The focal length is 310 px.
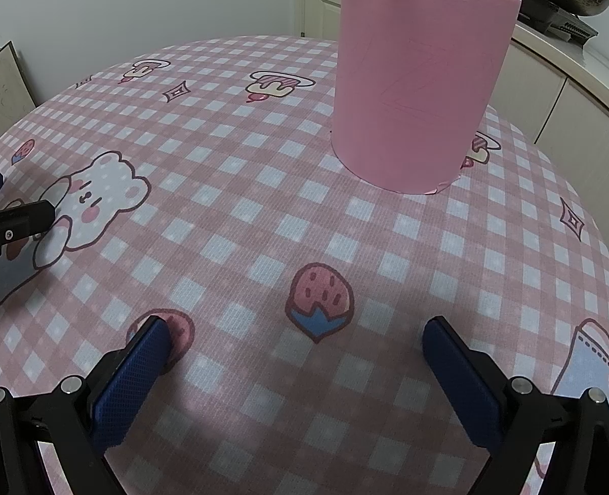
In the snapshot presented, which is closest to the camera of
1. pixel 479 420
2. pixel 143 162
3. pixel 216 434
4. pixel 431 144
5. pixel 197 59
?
pixel 479 420

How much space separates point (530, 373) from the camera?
0.10 metres

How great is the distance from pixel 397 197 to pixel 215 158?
100mm

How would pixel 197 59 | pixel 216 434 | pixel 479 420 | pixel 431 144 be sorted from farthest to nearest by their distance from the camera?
pixel 197 59 → pixel 431 144 → pixel 216 434 → pixel 479 420

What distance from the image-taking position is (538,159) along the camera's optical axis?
7.00 inches

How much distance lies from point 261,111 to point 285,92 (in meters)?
0.03

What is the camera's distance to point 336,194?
0.493 feet

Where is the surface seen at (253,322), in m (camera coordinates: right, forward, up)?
(-0.019, 0.114, -0.028)

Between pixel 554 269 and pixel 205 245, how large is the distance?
177 mm

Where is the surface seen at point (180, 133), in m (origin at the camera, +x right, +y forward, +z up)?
(-0.078, 0.178, 0.072)

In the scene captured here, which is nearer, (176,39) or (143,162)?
(143,162)

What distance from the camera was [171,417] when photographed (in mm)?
92

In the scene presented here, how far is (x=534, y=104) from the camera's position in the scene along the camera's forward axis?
2.117 feet

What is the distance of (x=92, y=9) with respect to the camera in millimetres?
790

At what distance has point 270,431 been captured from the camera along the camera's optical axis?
9.2cm

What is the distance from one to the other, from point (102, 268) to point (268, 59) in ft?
0.72

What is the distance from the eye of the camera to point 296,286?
12.4cm

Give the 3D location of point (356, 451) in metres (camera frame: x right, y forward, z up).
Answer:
(0.018, 0.089, -0.069)

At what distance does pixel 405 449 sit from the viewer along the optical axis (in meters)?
0.09

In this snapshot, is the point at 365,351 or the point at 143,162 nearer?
the point at 365,351

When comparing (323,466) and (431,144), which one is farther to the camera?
(431,144)

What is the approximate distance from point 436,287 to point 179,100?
0.21 meters

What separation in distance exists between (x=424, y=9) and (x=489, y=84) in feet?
0.16
